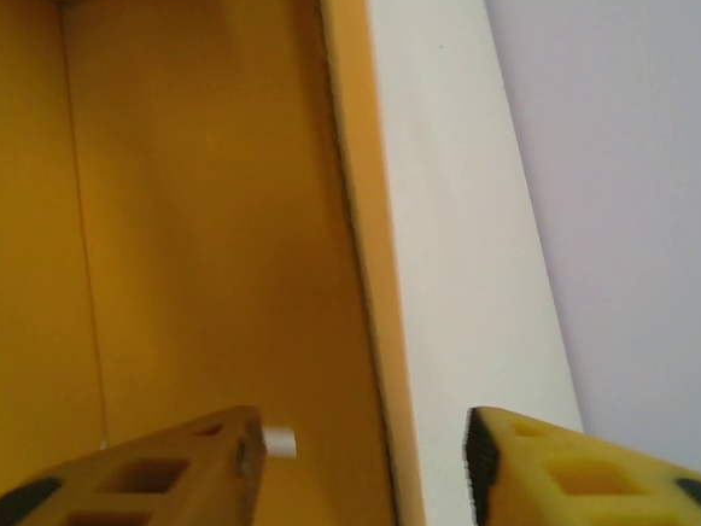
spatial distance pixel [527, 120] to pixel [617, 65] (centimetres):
8.9
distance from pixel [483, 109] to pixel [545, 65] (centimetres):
7.8
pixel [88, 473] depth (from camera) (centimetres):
6.8
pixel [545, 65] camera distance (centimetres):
41.5
